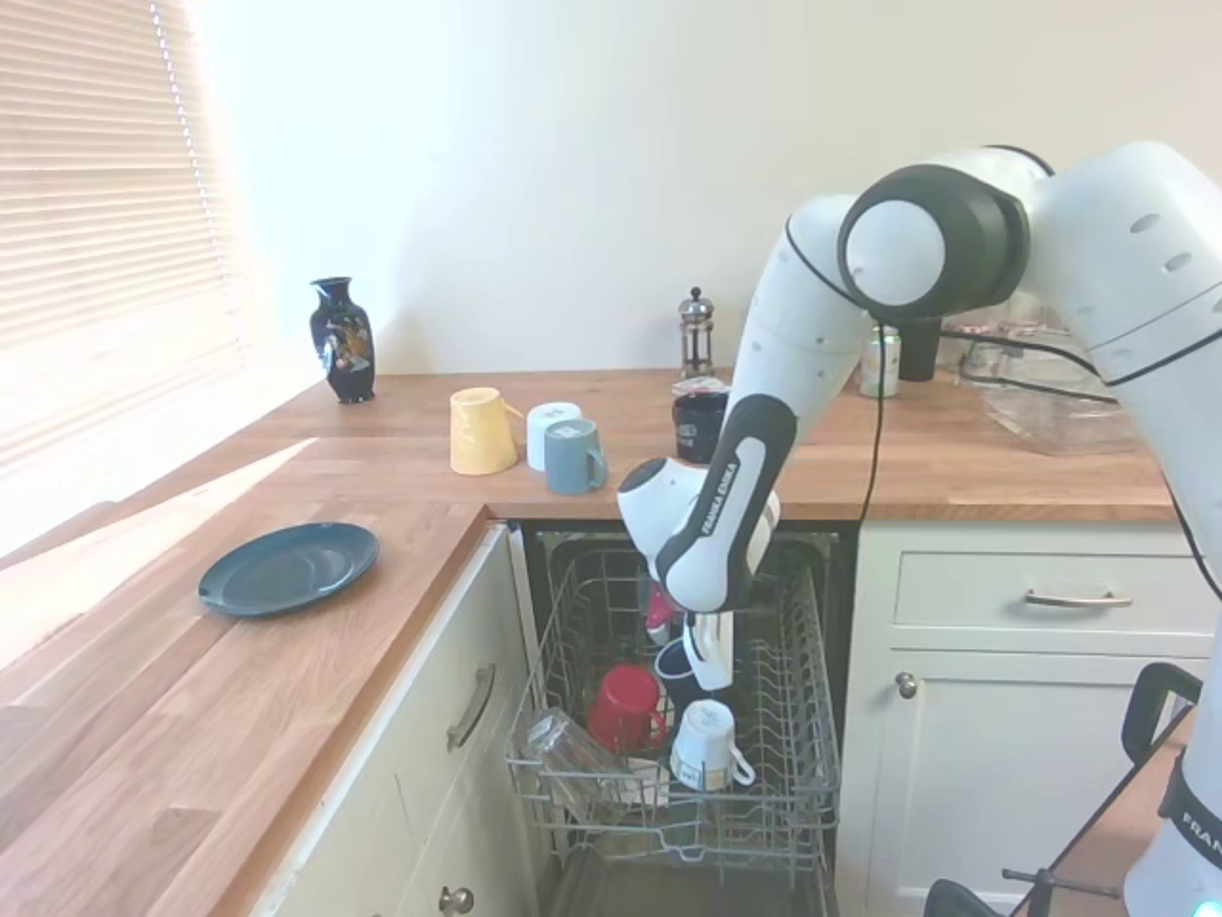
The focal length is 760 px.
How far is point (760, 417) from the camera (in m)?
0.68
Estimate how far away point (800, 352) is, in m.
0.67
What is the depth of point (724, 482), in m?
0.71
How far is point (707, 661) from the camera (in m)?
0.86
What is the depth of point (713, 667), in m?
0.86
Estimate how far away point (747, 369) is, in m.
0.69
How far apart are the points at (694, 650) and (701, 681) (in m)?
0.05
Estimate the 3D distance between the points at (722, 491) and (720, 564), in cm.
7.8
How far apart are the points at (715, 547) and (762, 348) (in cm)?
19.7
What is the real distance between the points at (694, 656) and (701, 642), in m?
0.02
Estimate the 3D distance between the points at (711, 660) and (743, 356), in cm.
36.0
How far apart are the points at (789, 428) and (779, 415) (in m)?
0.01
